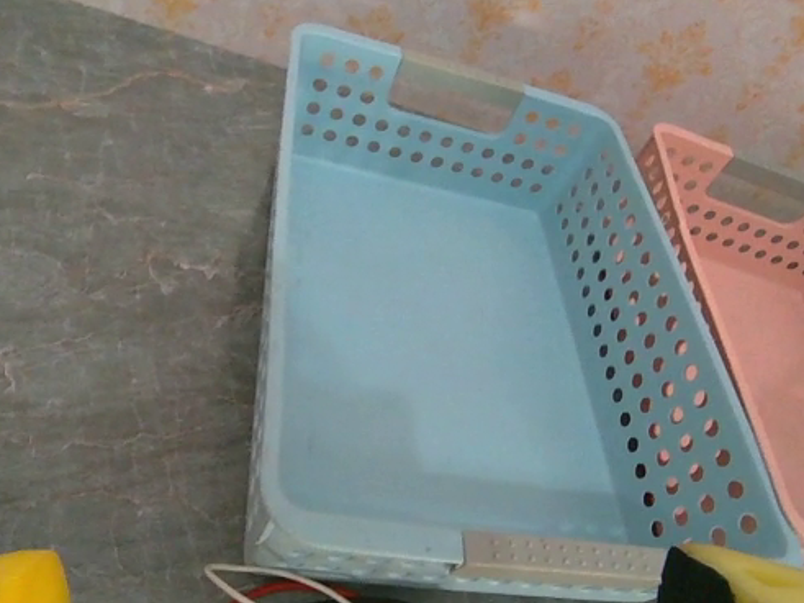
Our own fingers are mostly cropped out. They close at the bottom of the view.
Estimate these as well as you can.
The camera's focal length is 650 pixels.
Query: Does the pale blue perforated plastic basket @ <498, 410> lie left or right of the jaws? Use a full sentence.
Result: With respect to the fingers, the pale blue perforated plastic basket @ <498, 410> is located on the right.
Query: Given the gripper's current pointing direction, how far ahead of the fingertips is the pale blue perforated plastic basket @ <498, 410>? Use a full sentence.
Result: Along the gripper's pointing direction, the pale blue perforated plastic basket @ <498, 410> lies ahead of the fingertips by 22.6 centimetres.
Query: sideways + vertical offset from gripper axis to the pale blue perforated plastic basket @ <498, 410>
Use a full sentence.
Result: The gripper should go 7.4 centimetres to the right and 11.0 centimetres down.
